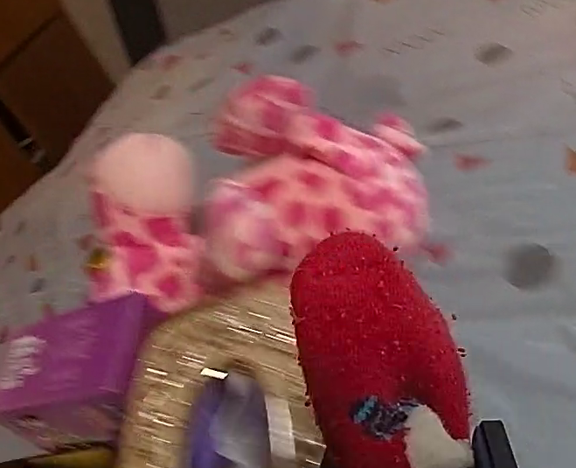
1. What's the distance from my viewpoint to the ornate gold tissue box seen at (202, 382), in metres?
The distance from the camera to the ornate gold tissue box seen at (202, 382) is 0.205 m.
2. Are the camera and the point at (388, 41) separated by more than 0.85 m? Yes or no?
no
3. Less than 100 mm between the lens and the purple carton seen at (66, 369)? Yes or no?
no
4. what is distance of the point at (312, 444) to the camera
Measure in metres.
The camera sees the point at (312, 444) at a depth of 0.168 m.
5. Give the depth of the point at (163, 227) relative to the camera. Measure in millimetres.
The range from the camera to the point at (163, 227) is 340 mm.
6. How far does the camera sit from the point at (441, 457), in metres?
The point at (441, 457) appears at a camera distance of 0.094 m.
